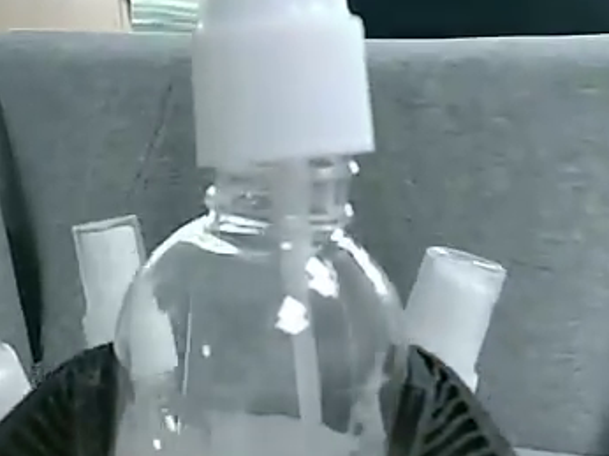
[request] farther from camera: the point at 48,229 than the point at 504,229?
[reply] Yes
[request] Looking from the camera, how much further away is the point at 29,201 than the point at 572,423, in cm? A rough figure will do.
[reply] 6
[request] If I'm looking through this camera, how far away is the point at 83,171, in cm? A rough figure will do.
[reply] 39
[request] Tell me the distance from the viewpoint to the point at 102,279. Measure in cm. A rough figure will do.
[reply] 21
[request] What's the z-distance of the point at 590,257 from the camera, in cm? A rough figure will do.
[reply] 34
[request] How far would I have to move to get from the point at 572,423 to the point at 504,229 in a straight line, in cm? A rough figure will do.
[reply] 10
